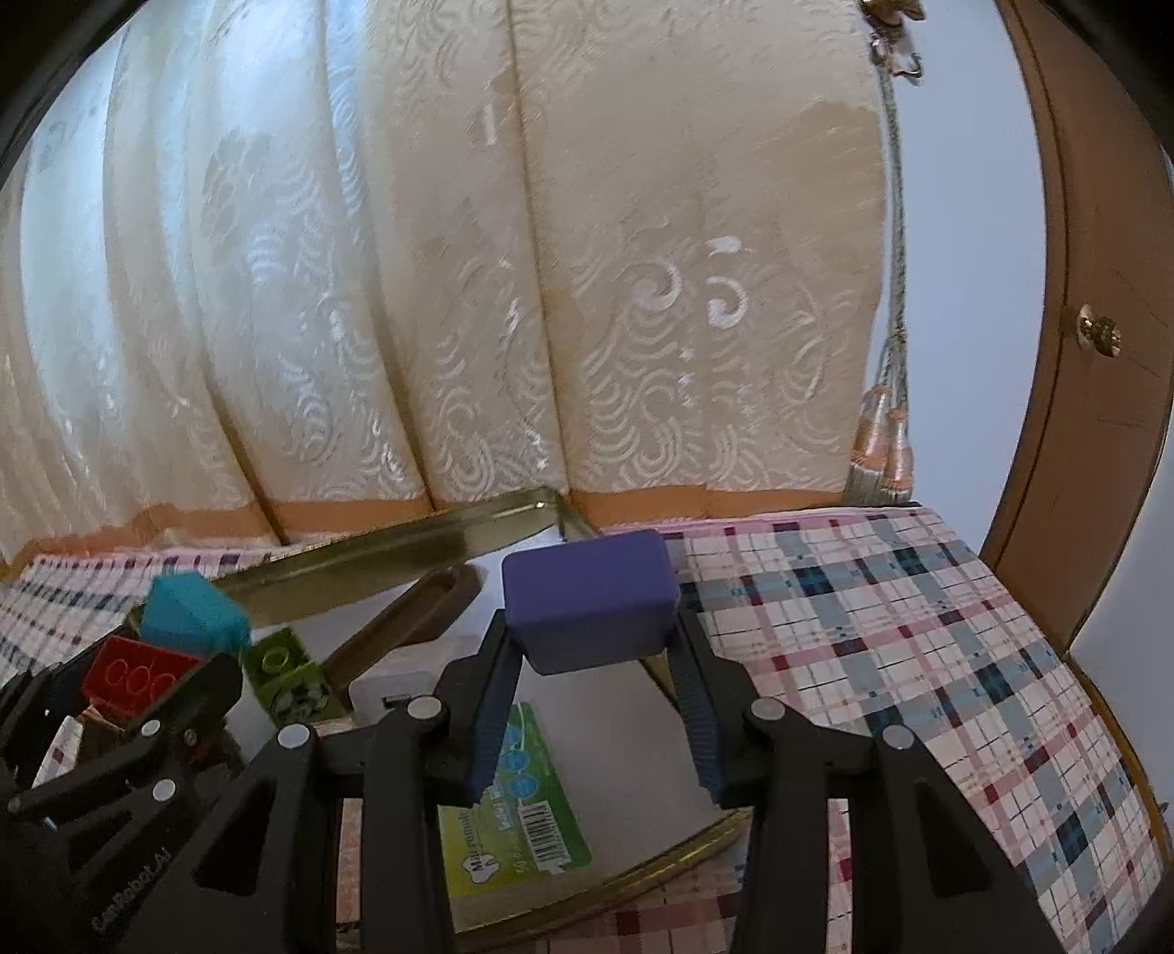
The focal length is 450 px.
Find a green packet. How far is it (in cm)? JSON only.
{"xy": [523, 833], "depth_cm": 10.8}
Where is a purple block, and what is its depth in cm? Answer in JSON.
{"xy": [585, 604], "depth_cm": 9.7}
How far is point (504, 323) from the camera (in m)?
0.227
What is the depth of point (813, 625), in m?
0.217
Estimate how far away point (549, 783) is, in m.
0.125
